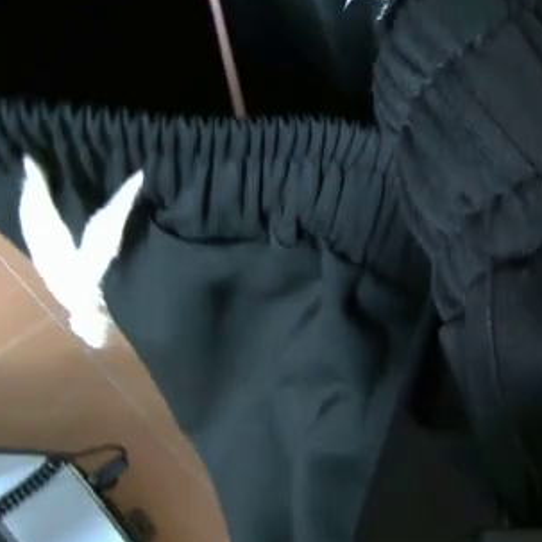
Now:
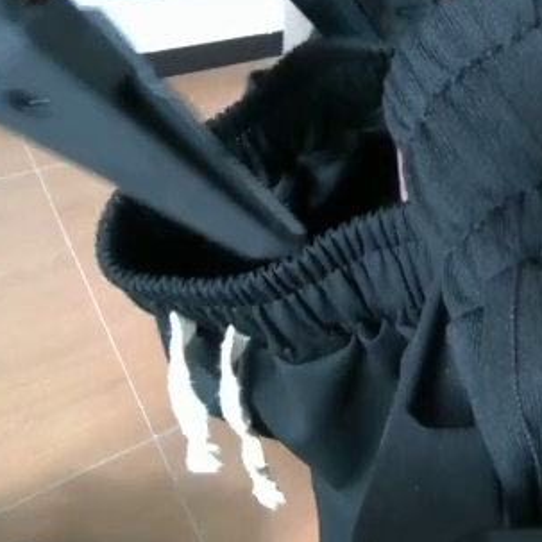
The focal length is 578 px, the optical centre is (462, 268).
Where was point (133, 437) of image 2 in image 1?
[28, 320]
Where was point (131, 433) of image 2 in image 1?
[25, 317]
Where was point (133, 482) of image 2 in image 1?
[43, 364]
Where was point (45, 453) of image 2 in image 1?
out of view
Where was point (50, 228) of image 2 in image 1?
out of view
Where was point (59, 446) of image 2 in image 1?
out of view
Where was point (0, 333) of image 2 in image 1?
out of view
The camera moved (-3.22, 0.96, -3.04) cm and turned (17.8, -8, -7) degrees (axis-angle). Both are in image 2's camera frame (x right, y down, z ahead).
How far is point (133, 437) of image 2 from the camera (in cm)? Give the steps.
In image 1: (28, 320)
Lens distortion: too large to triangulate
Estimated depth: about 109.5 cm
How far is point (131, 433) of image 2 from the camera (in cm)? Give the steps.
In image 1: (25, 317)
Lens distortion: too large to triangulate
Estimated depth: about 110.0 cm
